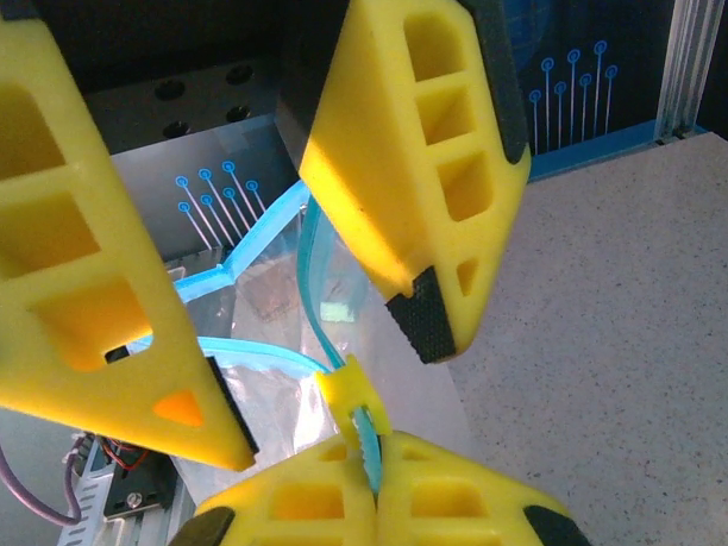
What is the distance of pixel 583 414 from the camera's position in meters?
0.404

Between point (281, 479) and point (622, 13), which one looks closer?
point (281, 479)

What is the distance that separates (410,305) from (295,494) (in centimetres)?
3.9

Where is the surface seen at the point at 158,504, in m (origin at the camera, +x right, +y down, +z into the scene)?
(-0.199, 0.225, 0.445)

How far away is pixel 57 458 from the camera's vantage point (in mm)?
534

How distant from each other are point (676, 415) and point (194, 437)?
43.8 cm

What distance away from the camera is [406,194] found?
0.079m

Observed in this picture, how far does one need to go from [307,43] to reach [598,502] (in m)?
0.392

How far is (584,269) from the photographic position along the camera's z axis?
0.523 metres

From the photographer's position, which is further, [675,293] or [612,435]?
[675,293]

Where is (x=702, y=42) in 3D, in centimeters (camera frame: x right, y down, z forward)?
(44.7, -30.5, 60.9)

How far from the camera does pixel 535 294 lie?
51.5cm

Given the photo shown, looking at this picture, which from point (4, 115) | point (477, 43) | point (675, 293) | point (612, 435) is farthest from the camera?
point (675, 293)

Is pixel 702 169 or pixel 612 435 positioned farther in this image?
pixel 702 169

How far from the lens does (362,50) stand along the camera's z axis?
0.077 meters

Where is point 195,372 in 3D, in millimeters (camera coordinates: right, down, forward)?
(-23, 14, 63)

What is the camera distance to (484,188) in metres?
0.084

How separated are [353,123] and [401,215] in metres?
0.020

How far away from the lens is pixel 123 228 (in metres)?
0.060

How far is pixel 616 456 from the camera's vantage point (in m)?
0.372

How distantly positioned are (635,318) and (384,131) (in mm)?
472

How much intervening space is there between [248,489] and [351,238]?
57 mm

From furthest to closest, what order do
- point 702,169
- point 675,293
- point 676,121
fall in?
point 676,121, point 702,169, point 675,293
